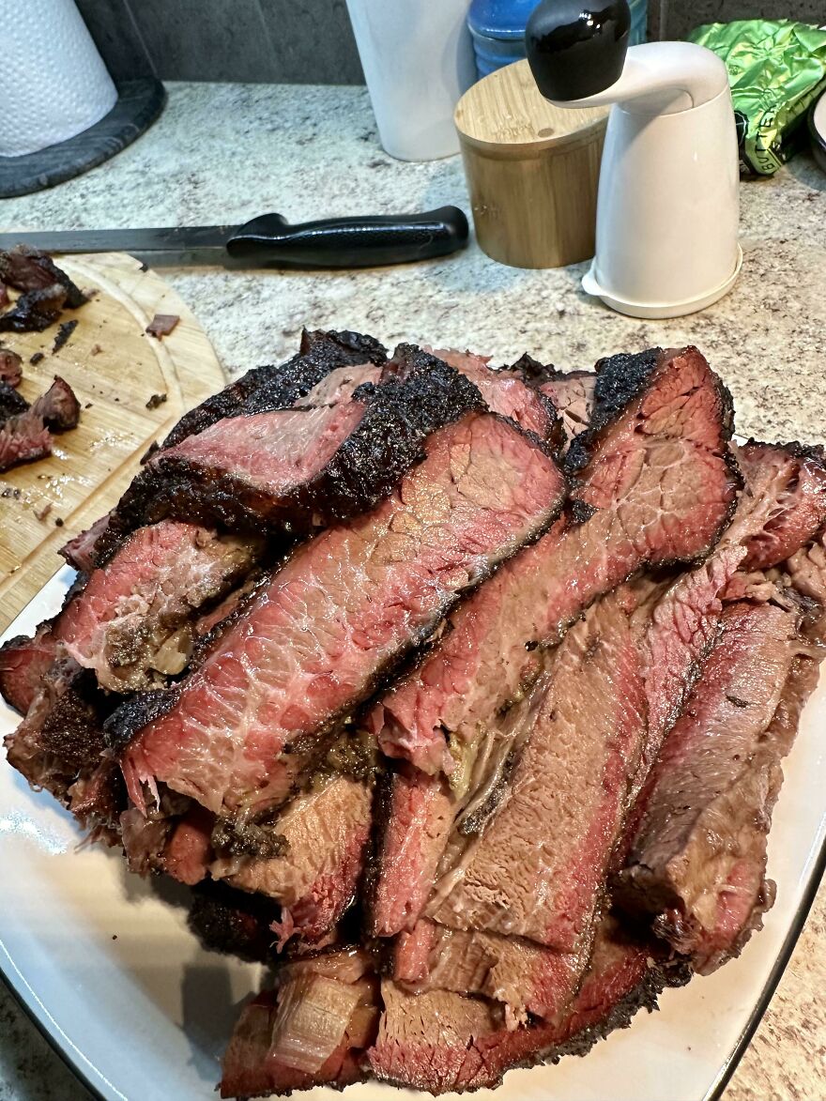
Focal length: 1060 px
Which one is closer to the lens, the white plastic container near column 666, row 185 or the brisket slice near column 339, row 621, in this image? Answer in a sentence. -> The brisket slice sits closer.
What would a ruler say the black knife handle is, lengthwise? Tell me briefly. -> 138 millimeters, roughly.
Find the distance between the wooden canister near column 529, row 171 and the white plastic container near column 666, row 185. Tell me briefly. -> Somewhere around 85 millimeters.
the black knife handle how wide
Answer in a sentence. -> My estimate is 27 millimeters.
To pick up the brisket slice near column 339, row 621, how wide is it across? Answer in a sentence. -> That'd be about 48 millimeters.
